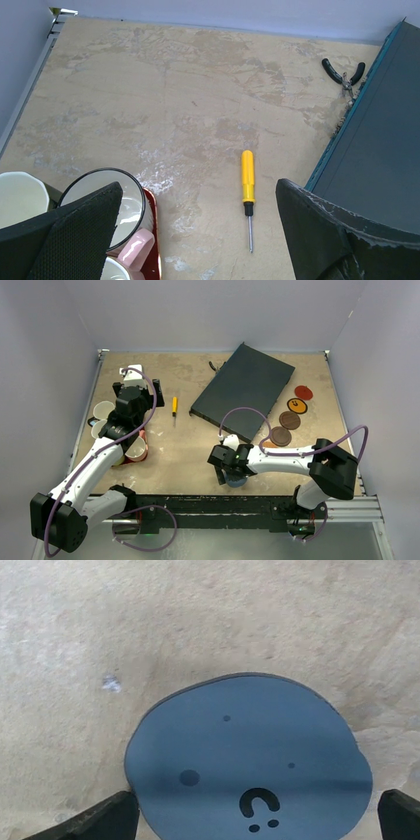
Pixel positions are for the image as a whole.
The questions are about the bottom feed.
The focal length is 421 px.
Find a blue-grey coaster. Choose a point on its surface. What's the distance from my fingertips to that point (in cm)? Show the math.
Where the fingertips would meet: at (258, 797), depth: about 15.0 cm
Blue-grey coaster: at (249, 770), depth: about 14.2 cm
Forward = object depth - fingertip depth = 14.2 - 15.0 = -0.8 cm
Right of the fingertips: about -0.3 cm
Down from the fingertips: about -1.0 cm
Straight-line distance = sqrt(forward^2 + right^2 + down^2) = sqrt((-0.8)^2 + (-0.3)^2 + (-1.0)^2) = 1.3 cm
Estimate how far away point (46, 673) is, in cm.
12.5
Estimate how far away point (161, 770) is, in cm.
14.1
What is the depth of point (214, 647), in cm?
12.6
